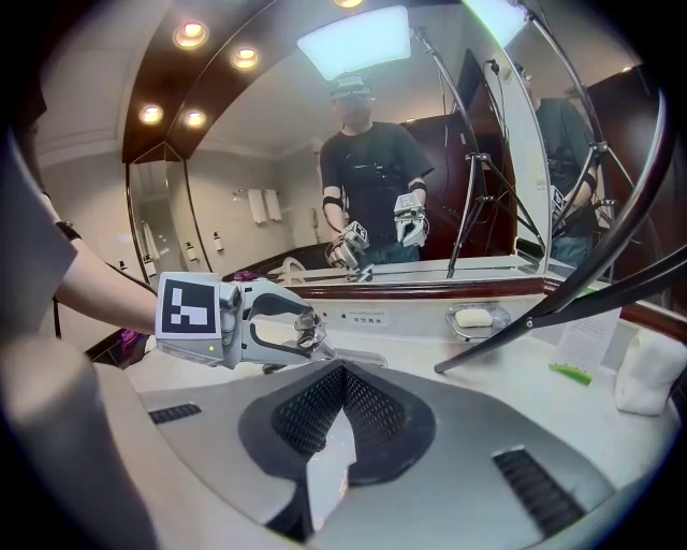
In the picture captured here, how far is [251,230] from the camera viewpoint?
149.5 cm

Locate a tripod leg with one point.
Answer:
[537, 314]

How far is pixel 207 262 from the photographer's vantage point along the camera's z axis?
1.144 metres

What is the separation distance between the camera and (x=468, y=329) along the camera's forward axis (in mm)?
204

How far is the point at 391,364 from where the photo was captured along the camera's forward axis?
0.276 meters

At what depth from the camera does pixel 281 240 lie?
6.103 ft

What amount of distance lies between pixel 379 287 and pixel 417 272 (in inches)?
17.35

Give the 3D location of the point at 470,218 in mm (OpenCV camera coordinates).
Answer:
(342, -157, 364)

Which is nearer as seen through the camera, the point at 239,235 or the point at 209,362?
the point at 209,362

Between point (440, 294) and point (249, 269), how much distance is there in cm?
167.6

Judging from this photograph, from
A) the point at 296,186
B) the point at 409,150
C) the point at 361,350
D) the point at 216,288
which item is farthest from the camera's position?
the point at 296,186

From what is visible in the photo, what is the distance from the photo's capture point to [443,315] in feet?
0.902

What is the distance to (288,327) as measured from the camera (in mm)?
467

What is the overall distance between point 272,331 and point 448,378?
0.464 metres

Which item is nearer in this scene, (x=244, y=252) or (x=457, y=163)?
(x=457, y=163)

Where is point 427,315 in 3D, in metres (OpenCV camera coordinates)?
(0.159, 0.075, 0.289)

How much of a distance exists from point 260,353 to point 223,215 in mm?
1595

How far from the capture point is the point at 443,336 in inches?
11.38
